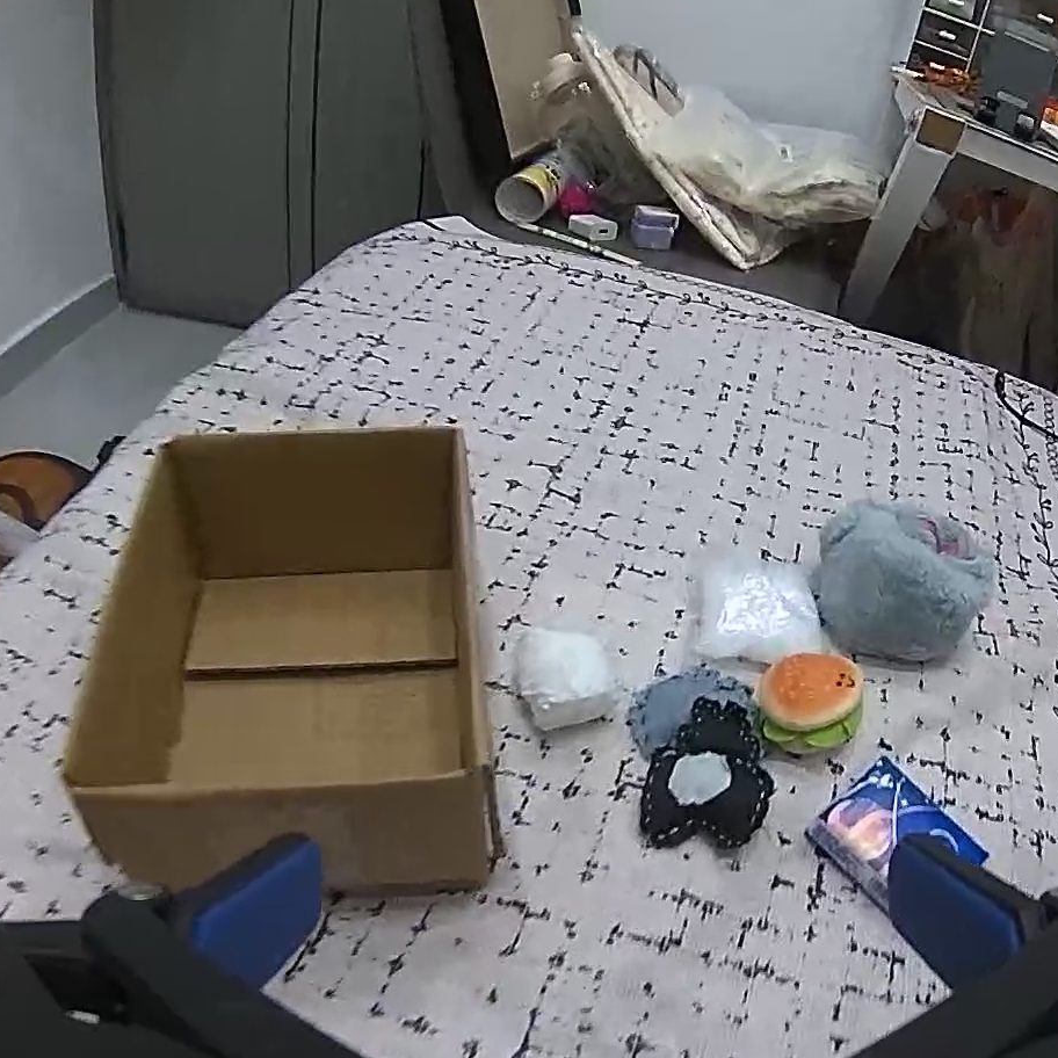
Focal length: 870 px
As the camera sees it, on which side, right or left, is the black dashed grid at <737, 419> free to be touched without a sideways swipe also catching the small white padded square at <565, 674>?
A. right
B. left
A

If tape were laid horizontally from the left edge of the picture, which would it reach only using more tape, the grey-blue furry pouch at <901, 581> or the small white padded square at <565, 674>?
A. the grey-blue furry pouch
B. the small white padded square
A

Once the photo is flipped left to right, which side of the frame holds the black dashed grid at <737, 419>, left or right?
A. left
B. right
A

